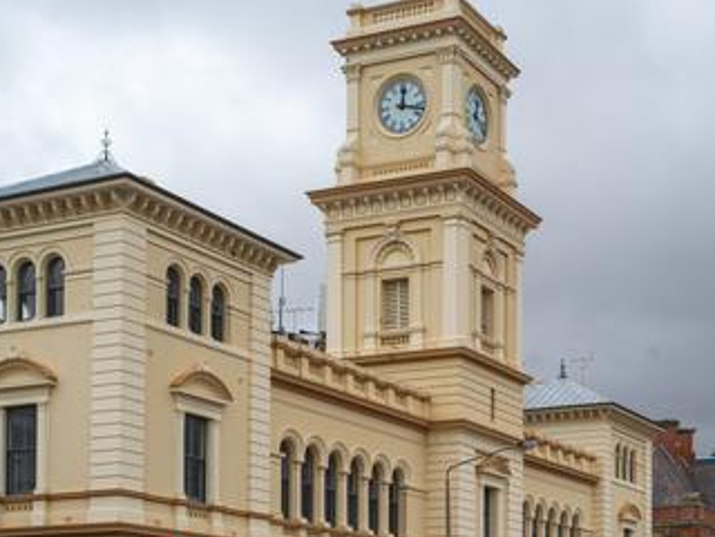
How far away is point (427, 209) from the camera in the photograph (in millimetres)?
60260

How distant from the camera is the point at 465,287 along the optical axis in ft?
195

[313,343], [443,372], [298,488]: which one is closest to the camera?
[298,488]

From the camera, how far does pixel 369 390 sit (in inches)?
2138

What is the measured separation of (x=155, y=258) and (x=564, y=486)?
3141cm

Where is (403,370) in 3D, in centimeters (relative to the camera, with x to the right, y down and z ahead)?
(146, 323, 5970)

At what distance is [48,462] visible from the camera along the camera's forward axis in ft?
138

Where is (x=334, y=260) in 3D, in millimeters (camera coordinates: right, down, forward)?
(-772, -259, 62043)

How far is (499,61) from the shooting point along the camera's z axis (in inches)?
2515

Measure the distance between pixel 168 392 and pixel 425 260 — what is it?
61.2 feet

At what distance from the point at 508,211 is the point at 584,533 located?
1606 cm

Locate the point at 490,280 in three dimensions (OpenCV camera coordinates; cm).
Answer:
(440, 41, 6201)

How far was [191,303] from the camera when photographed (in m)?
44.4

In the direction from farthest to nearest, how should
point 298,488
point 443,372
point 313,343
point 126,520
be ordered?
point 313,343
point 443,372
point 298,488
point 126,520

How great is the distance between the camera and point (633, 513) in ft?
254

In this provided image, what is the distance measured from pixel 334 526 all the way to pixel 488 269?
13780 millimetres

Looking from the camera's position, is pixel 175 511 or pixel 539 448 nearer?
pixel 175 511

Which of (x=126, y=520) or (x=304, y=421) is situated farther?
(x=304, y=421)

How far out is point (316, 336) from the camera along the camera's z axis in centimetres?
7276

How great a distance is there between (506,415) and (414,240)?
21.8 feet

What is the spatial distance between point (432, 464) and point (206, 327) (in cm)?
1486

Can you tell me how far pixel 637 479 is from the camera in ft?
259

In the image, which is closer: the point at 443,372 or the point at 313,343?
the point at 443,372
